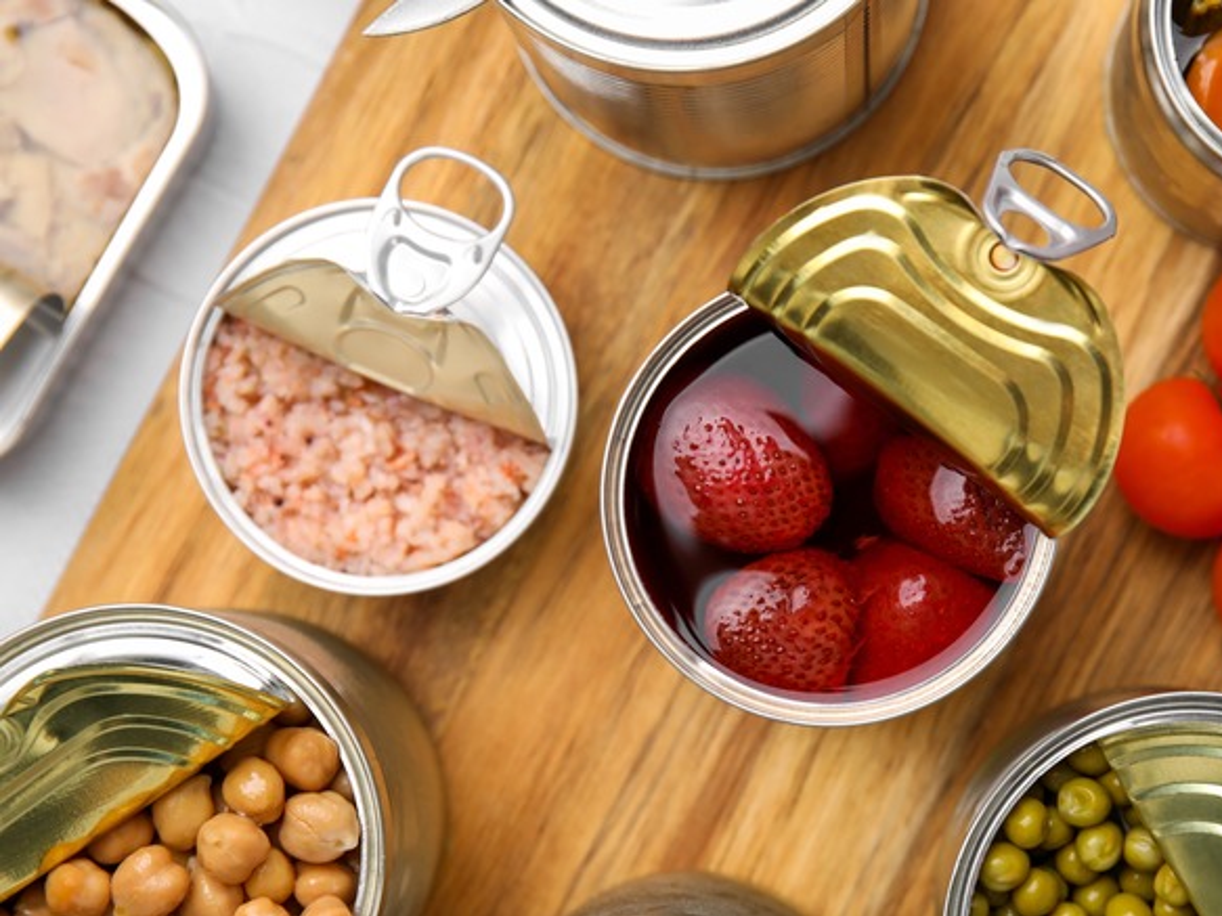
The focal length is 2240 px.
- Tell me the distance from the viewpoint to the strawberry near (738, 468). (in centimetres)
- 38.8 centimetres.
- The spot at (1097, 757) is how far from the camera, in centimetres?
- 39.8 centimetres.
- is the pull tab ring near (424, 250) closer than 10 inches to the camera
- No.
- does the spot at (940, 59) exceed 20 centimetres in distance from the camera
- Yes.
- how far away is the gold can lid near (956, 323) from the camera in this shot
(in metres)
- 0.361 metres.
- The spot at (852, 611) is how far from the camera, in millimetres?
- 392 millimetres.
